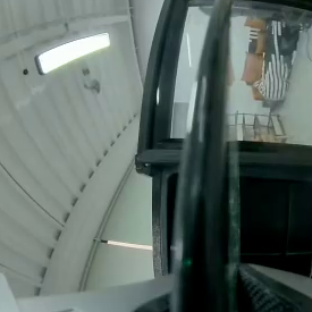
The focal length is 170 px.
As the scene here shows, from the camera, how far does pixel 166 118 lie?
11.16 inches

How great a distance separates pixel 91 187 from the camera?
2.599 meters

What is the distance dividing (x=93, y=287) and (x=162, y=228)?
2145 millimetres

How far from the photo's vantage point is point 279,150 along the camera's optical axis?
20.8cm

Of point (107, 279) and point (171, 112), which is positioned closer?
point (171, 112)

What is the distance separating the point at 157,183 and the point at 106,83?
3.018 m

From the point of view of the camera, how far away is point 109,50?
2.873m

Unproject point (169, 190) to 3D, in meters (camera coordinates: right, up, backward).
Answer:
(0.023, -0.062, -0.320)

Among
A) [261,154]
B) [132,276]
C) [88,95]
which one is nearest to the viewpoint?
[261,154]

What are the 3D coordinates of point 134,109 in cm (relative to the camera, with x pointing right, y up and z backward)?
(-47.9, 97.5, -387.5)

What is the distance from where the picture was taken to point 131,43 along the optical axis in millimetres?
3089

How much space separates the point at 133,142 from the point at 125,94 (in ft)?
3.213

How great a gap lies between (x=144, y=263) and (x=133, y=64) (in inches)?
129.50

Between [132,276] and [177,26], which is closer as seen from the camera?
[177,26]

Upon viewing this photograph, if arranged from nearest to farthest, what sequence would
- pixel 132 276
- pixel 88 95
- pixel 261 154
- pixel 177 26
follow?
pixel 261 154
pixel 177 26
pixel 132 276
pixel 88 95

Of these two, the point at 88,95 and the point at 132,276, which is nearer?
the point at 132,276

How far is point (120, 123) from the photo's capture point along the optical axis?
11.360ft

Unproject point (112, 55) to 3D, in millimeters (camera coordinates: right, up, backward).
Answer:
(-832, 1688, -2982)

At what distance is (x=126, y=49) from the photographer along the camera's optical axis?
10.407ft

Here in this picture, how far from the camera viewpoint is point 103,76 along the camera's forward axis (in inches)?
113.32

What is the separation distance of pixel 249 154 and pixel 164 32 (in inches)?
10.24

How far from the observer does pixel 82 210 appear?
232.8 centimetres

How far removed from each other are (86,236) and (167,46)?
7.801 feet
